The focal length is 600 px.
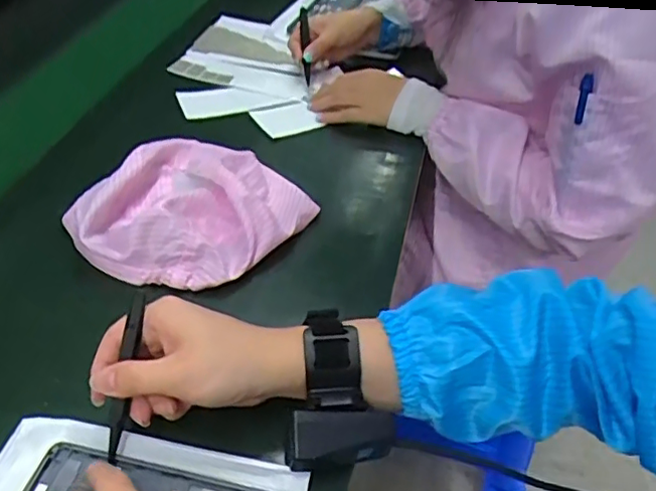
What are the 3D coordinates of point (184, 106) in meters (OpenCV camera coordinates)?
(-0.184, -0.179, 0.775)

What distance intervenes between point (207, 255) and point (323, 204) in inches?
5.50

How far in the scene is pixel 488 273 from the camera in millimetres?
736

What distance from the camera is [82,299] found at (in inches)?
19.90

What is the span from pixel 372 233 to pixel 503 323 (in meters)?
0.22

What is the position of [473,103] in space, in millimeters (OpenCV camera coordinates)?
(159, -155, 658)

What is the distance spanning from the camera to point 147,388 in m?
0.37

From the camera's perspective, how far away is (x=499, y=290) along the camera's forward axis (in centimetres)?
41.3

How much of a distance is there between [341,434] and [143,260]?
0.776ft

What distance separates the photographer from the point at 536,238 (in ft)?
2.08

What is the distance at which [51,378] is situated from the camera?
1.464 feet

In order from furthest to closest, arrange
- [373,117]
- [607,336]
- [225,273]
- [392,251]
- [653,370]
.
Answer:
1. [373,117]
2. [392,251]
3. [225,273]
4. [607,336]
5. [653,370]

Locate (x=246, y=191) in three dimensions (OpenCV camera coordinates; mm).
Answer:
(-74, -49, 547)

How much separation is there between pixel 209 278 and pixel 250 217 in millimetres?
63

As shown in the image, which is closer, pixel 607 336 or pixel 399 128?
pixel 607 336

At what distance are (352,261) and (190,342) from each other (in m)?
0.25

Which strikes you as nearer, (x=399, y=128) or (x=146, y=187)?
(x=146, y=187)

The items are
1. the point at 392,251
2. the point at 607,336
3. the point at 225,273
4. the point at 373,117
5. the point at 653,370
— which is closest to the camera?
the point at 653,370

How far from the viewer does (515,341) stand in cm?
38.2

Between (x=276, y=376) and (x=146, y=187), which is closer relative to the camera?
(x=276, y=376)

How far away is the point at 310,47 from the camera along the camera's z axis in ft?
2.64

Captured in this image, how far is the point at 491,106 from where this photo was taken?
0.64 metres

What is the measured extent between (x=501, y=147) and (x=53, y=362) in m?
0.46
